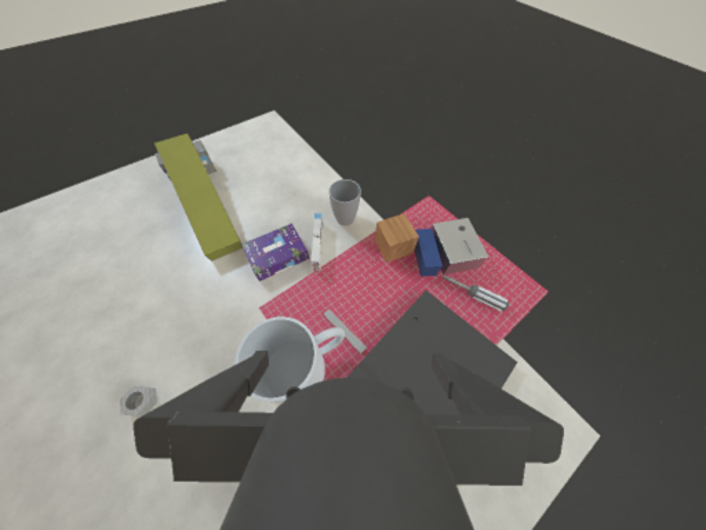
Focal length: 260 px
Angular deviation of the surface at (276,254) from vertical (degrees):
89
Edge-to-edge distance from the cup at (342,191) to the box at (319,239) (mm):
19
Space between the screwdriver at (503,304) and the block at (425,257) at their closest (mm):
9
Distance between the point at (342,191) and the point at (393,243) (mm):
139
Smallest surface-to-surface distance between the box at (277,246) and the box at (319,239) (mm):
7
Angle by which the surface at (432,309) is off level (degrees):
0
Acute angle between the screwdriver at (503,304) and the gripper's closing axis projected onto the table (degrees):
29
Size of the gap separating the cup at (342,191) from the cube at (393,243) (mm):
45
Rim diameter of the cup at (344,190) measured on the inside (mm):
49
